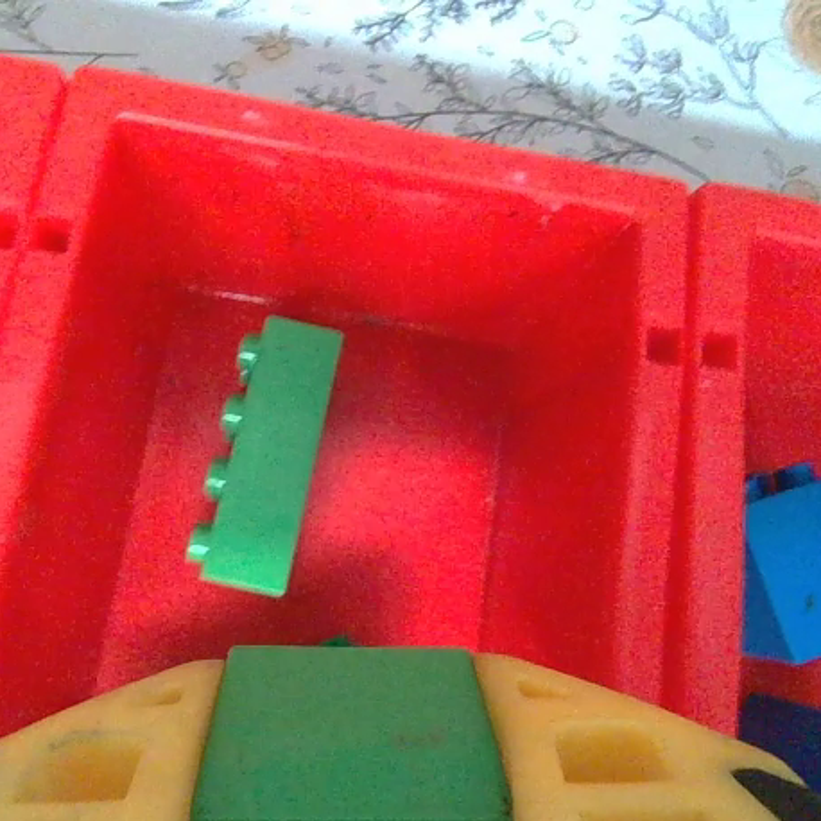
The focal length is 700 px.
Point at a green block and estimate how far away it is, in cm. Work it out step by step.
Position in the image: (350, 739)
Edges: (203, 752), (499, 752)
Span in pixels = 499 - 203 = 296 px
Physical span ≈ 3.0 cm
Distance from the camera = focal length × physical span / span in pixels = 700 × 3.0 / 296 = 7.1 cm
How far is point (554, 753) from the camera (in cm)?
6.6
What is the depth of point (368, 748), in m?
0.071
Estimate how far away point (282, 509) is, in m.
0.159
